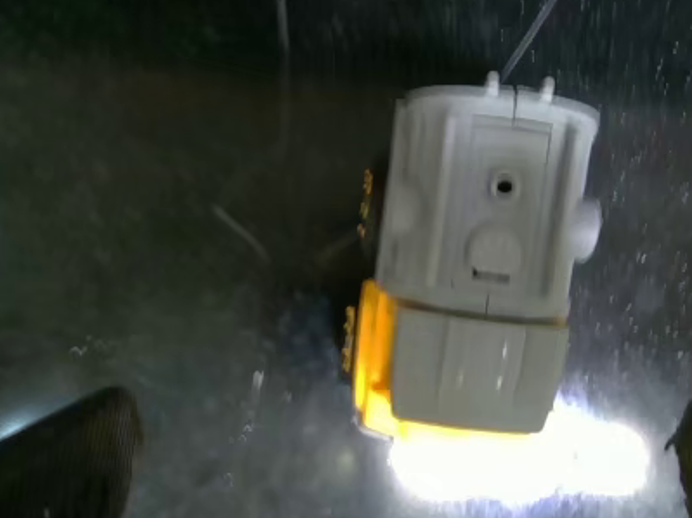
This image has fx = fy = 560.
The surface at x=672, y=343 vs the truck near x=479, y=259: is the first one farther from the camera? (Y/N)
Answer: Y
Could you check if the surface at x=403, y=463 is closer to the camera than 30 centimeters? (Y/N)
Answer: Y
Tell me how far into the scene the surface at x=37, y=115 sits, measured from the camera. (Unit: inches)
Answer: 7.8 inches
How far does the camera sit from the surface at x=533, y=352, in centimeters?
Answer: 12.4 centimeters
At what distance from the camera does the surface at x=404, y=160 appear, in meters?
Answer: 0.132 meters
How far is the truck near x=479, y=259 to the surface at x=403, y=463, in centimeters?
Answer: 10.4 centimeters
